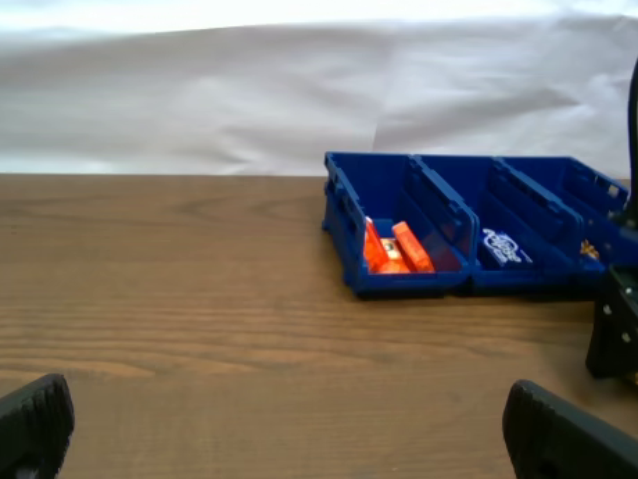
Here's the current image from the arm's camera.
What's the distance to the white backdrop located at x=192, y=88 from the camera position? About 55cm.
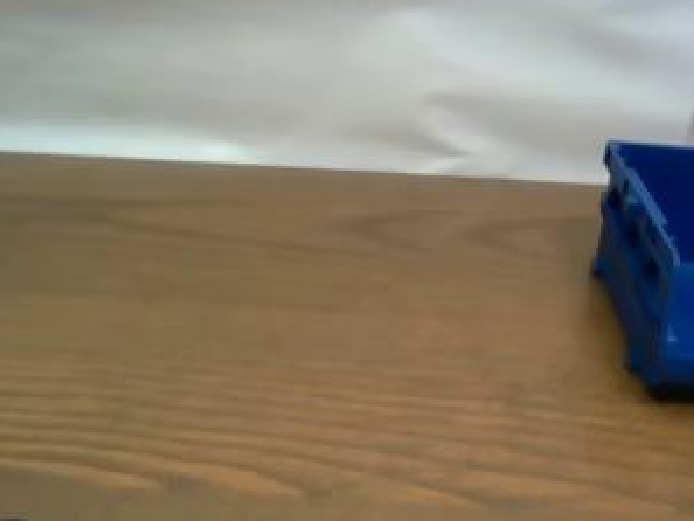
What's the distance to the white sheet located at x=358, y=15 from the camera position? About 57cm.
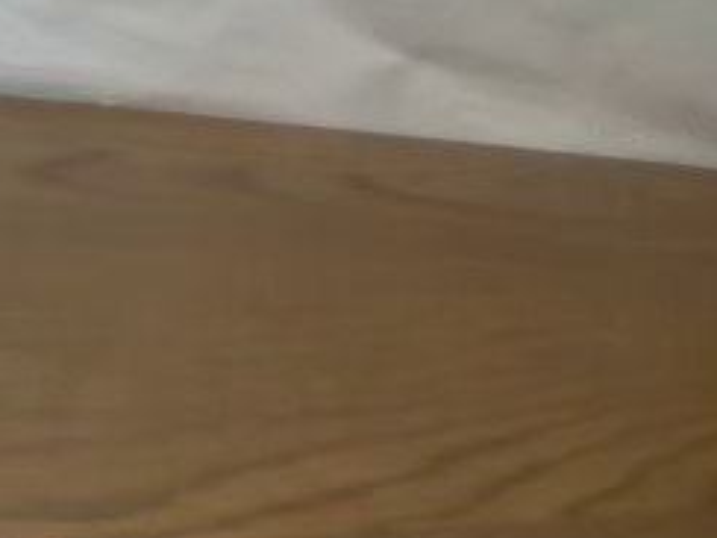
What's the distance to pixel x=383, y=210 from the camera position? About 56cm.
